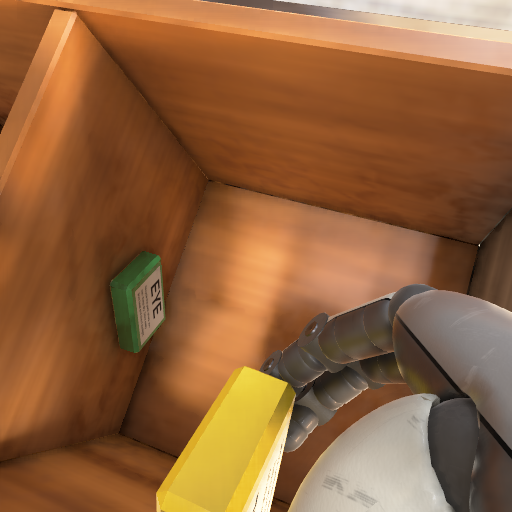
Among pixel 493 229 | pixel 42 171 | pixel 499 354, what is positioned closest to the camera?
pixel 499 354

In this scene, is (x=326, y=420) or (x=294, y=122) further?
(x=294, y=122)

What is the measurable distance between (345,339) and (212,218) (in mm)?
380

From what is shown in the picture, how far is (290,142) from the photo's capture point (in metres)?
0.357

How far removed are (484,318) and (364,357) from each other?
0.051m

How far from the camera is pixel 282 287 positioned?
18.47 inches

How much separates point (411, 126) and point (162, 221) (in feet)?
0.778

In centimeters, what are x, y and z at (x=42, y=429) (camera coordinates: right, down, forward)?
(-15.2, 12.4, 34.9)

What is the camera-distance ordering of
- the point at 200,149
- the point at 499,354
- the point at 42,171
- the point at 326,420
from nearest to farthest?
the point at 499,354
the point at 326,420
the point at 42,171
the point at 200,149

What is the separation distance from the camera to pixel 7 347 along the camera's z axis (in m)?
0.294

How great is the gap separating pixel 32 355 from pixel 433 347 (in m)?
0.294

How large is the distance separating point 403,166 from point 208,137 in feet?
0.516

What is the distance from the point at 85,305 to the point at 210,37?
0.682ft

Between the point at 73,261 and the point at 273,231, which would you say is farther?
the point at 273,231

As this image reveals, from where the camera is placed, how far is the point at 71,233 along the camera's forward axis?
1.057 feet

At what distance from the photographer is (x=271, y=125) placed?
1.113 ft

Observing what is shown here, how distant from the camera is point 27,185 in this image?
0.901ft

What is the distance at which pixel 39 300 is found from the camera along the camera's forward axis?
0.310 meters

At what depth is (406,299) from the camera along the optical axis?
4.54 inches

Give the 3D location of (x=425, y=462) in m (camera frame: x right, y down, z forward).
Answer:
(0.024, 0.029, 0.068)

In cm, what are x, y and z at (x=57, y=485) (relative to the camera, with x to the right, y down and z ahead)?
(-12.6, 14.6, 31.2)

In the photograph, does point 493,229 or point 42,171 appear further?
point 493,229

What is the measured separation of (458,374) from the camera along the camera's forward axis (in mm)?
77
